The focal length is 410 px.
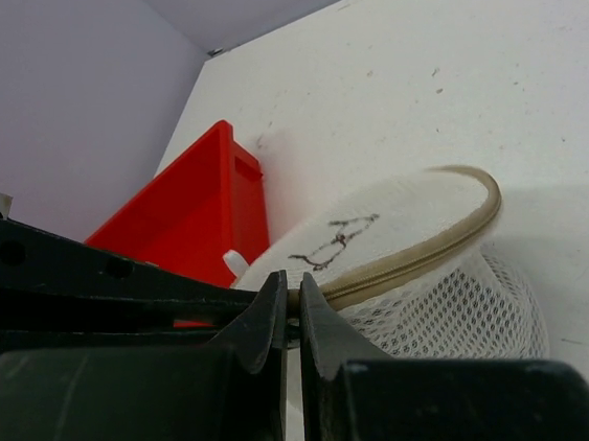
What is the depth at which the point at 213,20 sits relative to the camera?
793mm

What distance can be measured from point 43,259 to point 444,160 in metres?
0.325

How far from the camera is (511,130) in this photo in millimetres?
335

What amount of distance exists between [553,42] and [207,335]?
369 mm

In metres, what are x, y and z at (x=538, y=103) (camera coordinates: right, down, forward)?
(0.196, -0.094, 0.328)

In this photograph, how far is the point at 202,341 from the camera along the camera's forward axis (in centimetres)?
14.6

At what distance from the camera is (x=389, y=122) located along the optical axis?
1.412 feet

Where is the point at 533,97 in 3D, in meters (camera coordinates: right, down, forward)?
(0.195, -0.101, 0.333)

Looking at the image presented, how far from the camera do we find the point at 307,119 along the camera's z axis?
0.532 meters

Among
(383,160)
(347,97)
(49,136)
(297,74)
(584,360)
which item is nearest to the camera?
(584,360)

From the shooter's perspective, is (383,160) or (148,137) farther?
(148,137)

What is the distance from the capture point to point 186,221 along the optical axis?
62.6 cm

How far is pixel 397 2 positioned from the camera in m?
0.508

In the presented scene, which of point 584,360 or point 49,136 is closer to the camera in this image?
point 584,360

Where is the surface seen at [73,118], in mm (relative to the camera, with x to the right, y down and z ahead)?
(-390, -180, 724)

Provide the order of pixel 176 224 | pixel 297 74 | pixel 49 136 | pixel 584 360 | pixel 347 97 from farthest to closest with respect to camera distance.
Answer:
pixel 49 136, pixel 176 224, pixel 297 74, pixel 347 97, pixel 584 360

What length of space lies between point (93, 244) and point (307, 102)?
40.7 cm

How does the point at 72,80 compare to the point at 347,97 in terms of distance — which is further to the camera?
the point at 72,80

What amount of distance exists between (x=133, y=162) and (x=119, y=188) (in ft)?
0.191

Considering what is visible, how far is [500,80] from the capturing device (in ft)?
1.184

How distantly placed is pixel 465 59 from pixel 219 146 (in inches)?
11.95

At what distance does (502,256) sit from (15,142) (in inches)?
28.47

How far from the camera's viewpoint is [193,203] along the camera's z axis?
61.1cm
